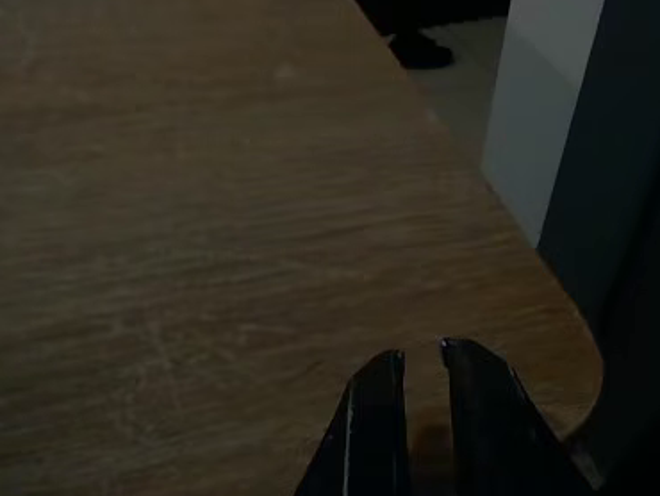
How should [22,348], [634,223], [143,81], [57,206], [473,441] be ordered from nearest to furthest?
1. [473,441]
2. [22,348]
3. [57,206]
4. [143,81]
5. [634,223]

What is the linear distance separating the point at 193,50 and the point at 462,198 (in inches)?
4.66

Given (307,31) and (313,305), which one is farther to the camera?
(307,31)

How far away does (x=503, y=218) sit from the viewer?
178 millimetres

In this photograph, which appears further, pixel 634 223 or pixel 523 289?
pixel 634 223

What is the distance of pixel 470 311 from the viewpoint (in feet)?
0.495

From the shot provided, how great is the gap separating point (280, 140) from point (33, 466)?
0.110 m

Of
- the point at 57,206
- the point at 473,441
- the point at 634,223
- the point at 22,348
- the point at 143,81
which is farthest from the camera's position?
the point at 634,223

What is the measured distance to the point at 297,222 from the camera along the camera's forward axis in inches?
6.74

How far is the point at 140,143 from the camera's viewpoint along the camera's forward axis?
0.196 meters

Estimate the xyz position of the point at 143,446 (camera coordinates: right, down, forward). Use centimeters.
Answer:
(-3.1, 3.3, 12.2)

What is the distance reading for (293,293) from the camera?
0.152 metres

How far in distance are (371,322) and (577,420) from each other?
0.142 ft

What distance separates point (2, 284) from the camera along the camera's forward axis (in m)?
0.151

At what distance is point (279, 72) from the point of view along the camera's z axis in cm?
23.7

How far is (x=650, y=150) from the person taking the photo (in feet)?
2.238

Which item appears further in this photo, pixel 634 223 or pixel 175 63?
pixel 634 223

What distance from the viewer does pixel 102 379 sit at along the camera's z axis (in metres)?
0.133

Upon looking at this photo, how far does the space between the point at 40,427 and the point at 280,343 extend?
0.145 ft

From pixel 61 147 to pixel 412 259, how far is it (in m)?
0.100

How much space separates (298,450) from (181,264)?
5.4 cm

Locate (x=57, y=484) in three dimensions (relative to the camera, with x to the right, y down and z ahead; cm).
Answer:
(-4.2, 3.7, 11.6)

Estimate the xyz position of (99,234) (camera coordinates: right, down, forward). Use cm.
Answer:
(-5.2, -0.3, 16.4)
